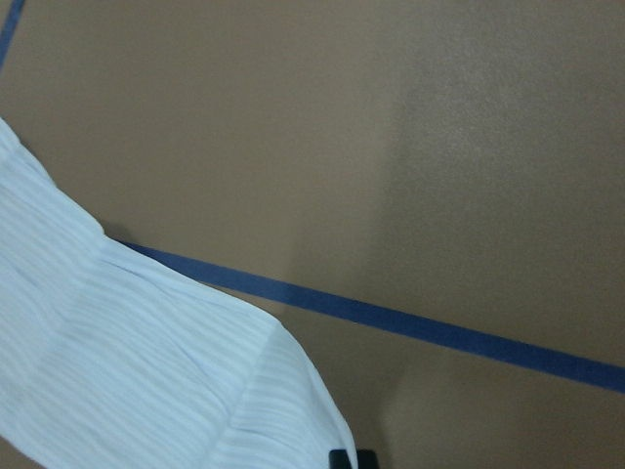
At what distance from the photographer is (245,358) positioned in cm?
21.1

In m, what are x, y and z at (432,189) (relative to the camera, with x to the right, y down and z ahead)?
(0.055, -0.021, 0.211)

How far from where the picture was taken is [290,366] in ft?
0.67

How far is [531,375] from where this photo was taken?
7.48 inches

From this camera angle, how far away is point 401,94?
22.2 cm

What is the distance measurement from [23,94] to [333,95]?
7.38 inches

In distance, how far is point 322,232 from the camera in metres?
0.22

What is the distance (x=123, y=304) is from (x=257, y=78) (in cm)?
13.6

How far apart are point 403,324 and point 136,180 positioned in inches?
6.21

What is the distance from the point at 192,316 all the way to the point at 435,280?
0.12 m

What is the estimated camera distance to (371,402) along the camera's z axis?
20.1cm

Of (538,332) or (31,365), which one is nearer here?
(538,332)

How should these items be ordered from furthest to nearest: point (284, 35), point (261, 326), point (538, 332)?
point (284, 35)
point (261, 326)
point (538, 332)

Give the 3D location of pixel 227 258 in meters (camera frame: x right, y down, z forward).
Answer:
(-0.043, 0.013, 0.225)

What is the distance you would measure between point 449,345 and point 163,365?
13.5 cm

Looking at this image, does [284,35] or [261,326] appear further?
[284,35]

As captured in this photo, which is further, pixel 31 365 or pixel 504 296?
pixel 31 365

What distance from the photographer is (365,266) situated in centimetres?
21.1

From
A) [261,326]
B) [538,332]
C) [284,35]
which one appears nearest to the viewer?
[538,332]

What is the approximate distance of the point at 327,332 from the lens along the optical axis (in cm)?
21.0

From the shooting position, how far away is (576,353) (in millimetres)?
188

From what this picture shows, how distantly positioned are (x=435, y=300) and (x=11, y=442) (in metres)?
0.22

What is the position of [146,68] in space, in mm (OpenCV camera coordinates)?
(-94, -92, 253)
